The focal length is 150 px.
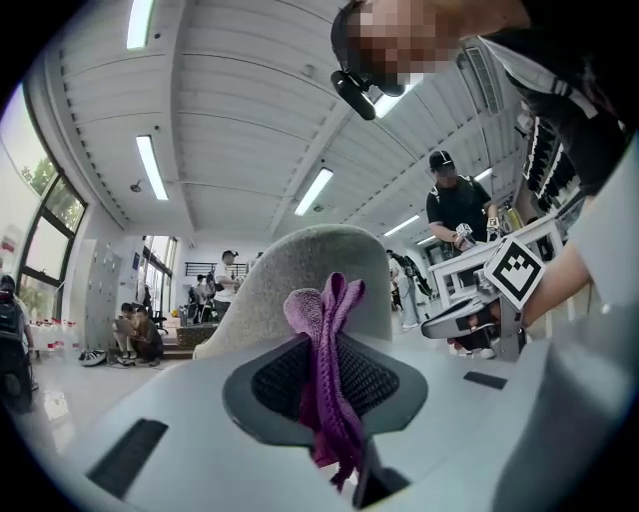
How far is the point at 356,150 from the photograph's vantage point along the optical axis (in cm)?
227.0

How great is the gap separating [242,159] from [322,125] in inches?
53.73

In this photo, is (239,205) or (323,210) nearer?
(239,205)

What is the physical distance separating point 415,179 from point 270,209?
375.0cm

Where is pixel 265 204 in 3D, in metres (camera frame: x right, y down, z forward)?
(-1.320, -1.267, 3.366)

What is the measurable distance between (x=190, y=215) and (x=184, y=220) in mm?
201

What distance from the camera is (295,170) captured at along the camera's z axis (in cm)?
254.5

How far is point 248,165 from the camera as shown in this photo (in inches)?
85.78

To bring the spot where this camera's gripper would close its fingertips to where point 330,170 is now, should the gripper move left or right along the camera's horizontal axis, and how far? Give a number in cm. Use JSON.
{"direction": "right", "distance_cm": 18.6}

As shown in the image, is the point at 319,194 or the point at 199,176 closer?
the point at 199,176

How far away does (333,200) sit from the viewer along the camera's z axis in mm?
3729

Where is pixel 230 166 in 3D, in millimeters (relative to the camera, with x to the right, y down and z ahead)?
(-1517, -1532, 2087)

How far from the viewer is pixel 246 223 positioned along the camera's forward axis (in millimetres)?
3990

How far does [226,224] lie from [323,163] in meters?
3.12

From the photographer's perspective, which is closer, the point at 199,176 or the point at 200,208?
the point at 199,176

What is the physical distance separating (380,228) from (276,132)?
4472 mm

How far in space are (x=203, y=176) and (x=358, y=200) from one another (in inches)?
142.29

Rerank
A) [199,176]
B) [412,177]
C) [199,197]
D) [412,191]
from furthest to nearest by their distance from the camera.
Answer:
[412,191], [412,177], [199,197], [199,176]

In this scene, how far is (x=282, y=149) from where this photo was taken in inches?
80.36

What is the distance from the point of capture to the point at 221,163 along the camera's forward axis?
1970mm

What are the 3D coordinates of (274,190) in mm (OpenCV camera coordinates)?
(-985, -1426, 2972)

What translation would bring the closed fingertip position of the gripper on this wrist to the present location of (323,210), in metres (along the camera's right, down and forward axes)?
(0.090, -1.379, 4.017)

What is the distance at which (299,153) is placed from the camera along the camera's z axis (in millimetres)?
2185

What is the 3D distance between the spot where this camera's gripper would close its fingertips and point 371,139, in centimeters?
293.2

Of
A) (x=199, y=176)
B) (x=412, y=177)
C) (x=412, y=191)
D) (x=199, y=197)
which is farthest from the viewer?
(x=412, y=191)

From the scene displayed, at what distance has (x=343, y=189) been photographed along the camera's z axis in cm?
333.8
